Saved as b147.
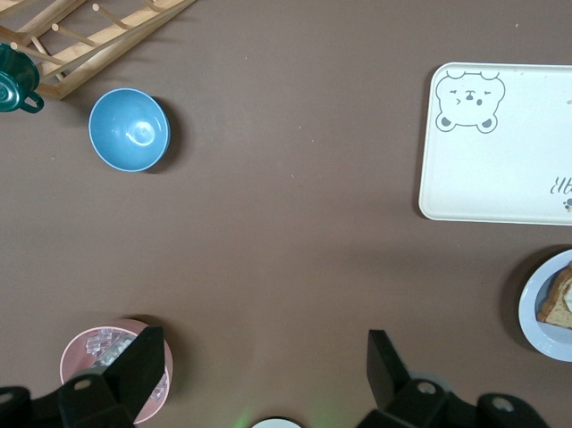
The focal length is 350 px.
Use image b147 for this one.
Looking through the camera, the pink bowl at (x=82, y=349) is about 63.6 centimeters away.
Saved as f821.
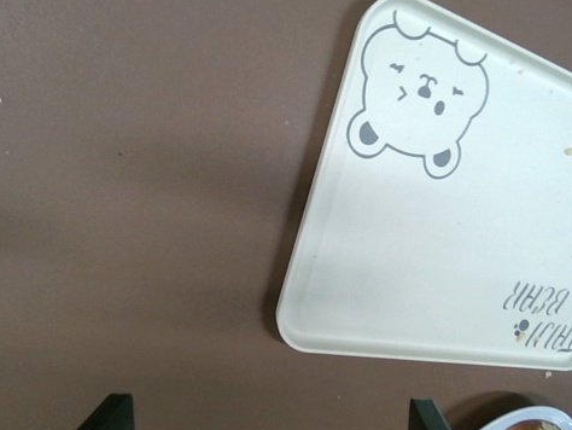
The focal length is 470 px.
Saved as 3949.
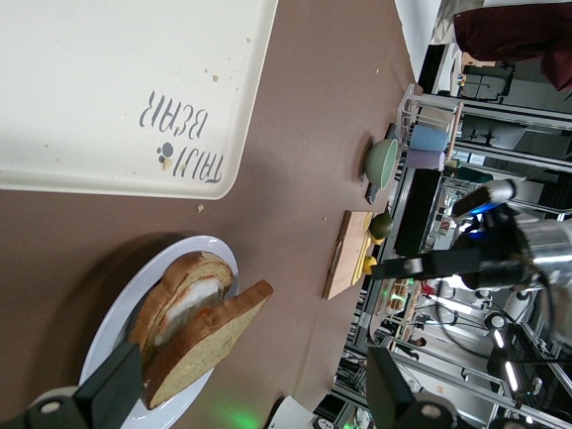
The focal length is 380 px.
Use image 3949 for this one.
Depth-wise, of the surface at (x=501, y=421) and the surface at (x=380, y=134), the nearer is the surface at (x=501, y=421).
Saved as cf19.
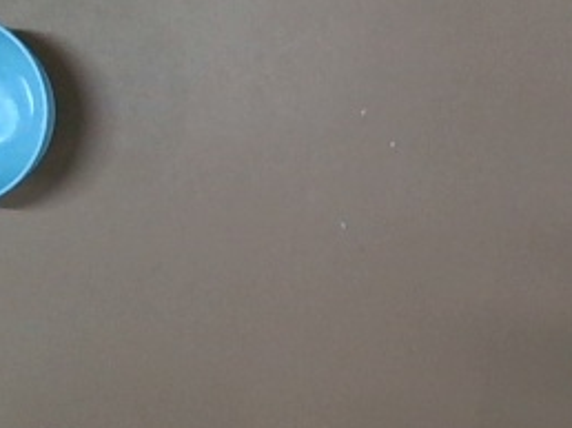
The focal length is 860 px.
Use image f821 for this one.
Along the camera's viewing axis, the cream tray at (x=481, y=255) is 40.6 centimeters out.
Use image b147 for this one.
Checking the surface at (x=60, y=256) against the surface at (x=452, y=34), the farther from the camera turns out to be the surface at (x=60, y=256).
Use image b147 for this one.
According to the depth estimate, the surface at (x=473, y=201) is 61.3 centimeters from the camera.
